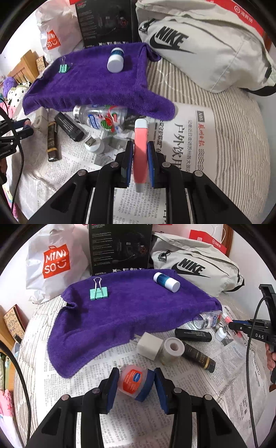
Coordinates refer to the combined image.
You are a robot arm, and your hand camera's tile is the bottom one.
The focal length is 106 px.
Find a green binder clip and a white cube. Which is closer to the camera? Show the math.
Green binder clip: pixel (98, 293), depth: about 21.7 cm
White cube: pixel (149, 345), depth: about 13.5 cm
Comparison: 13.5 < 21.7
Answer: white cube
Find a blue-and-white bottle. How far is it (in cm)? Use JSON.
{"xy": [166, 281], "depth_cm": 24.3}
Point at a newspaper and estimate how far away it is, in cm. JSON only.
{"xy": [224, 362], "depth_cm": 14.8}
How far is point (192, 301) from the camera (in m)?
0.24
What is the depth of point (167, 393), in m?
0.07
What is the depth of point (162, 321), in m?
0.16
